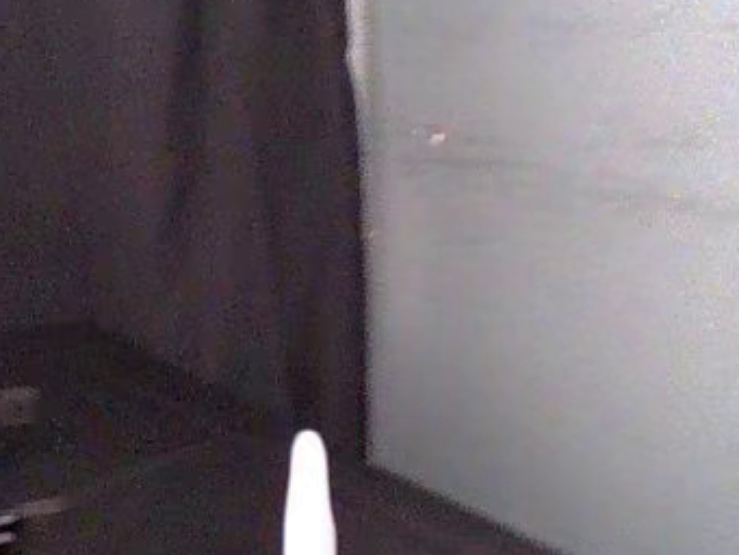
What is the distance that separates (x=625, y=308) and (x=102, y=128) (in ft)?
1.742

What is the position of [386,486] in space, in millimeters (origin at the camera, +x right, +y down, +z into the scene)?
(10, 140, 576)

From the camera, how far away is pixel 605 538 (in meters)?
0.862

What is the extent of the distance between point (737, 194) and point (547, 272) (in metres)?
0.185

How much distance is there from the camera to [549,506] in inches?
35.36

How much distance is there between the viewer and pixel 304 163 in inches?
36.31

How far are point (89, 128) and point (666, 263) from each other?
556mm

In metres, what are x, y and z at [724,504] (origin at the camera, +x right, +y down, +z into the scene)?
(0.301, 0.194, 0.774)

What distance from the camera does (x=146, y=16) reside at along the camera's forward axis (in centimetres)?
83.4

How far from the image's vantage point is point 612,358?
0.813 m

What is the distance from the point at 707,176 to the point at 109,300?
59.2 centimetres

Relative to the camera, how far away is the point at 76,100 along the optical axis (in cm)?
82.7

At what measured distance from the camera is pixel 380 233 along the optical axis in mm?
970

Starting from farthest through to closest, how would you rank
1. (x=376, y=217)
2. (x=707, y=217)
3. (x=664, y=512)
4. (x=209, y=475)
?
(x=376, y=217) → (x=664, y=512) → (x=707, y=217) → (x=209, y=475)

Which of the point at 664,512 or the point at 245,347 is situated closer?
the point at 664,512

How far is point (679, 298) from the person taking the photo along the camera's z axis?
758mm

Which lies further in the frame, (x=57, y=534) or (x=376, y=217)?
(x=376, y=217)

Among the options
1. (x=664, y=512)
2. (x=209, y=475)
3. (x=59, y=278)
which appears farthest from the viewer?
(x=59, y=278)

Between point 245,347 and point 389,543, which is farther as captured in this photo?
point 245,347

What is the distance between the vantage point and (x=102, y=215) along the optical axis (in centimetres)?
87.8

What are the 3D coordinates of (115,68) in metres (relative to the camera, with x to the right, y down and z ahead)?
(-0.255, -0.212, 0.836)

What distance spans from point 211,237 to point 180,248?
0.116 feet

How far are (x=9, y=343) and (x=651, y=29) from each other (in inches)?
25.93
